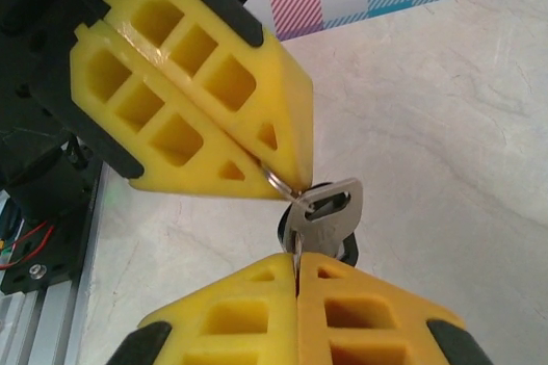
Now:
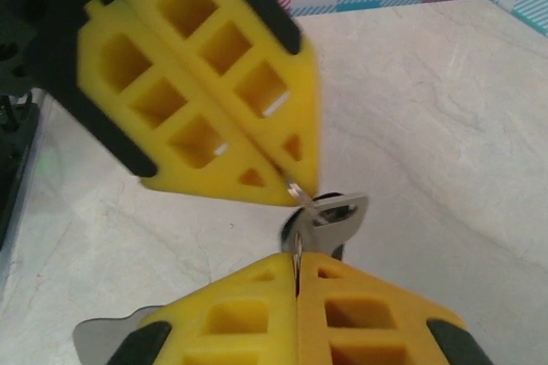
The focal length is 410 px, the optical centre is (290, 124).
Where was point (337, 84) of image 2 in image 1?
[373, 89]
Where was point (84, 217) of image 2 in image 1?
[149, 238]
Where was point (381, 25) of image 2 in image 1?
[413, 24]
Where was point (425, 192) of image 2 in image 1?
[471, 184]
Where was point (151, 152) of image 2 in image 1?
moved
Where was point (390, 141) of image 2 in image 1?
[431, 138]
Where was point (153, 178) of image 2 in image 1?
moved
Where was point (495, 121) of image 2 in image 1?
[541, 104]
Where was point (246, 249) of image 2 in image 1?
hidden
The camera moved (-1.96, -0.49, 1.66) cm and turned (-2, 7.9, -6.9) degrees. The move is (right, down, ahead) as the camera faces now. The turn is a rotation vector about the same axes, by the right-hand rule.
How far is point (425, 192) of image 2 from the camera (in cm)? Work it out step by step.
Match in image 1: (471, 184)
Lens distortion: small
Without the rotation = (471, 184) rotated by (2, -7.9, 6.9) degrees = (399, 184)
Parallax in x = 399 − 425 = -26 px
Pixels from centre = 399 − 290 = 109 px
Depth = (focal length × move right − pixels from centre × move ahead) / parallax = (410 × (-1.96) − 109 × 1.66) / (-26) = (-803.6 − 180.94) / (-26) = -984.54 / (-26) = 37.9 cm
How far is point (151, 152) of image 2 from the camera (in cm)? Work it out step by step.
Match in image 1: it moved, so can't triangulate
Depth ≈ 9.3 cm
